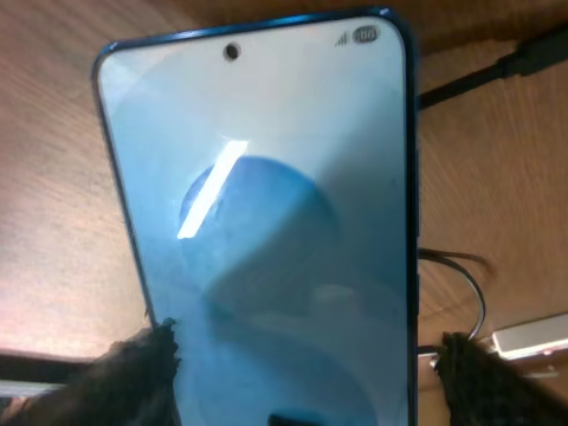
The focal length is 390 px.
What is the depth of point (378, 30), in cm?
6.6
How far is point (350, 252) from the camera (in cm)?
8.0
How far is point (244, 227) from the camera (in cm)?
8.0
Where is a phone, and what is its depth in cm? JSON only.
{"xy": [258, 111], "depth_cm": 7.1}
